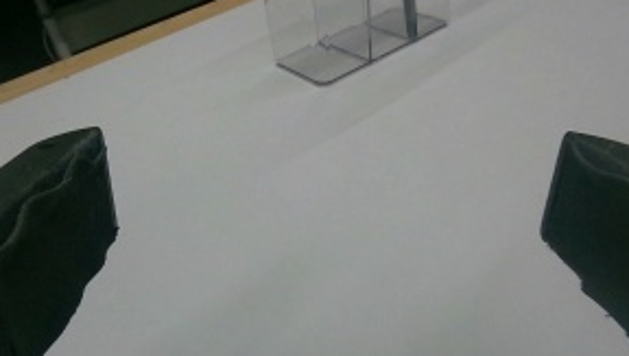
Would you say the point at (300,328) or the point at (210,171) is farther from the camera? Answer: The point at (210,171), I'd say.
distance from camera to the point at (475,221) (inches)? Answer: About 8.0 in.
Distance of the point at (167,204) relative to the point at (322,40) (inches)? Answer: Around 5.5 in, point to point.
